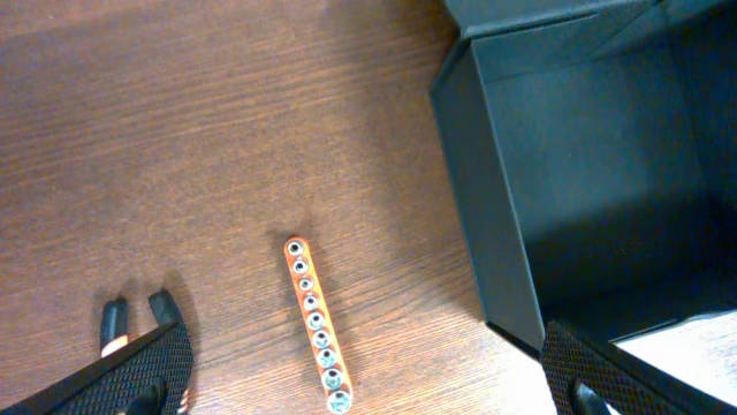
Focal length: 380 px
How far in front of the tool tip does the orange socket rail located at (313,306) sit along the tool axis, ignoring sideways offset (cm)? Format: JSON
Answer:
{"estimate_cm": 12.6}
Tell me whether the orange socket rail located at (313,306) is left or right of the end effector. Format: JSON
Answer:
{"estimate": "left"}
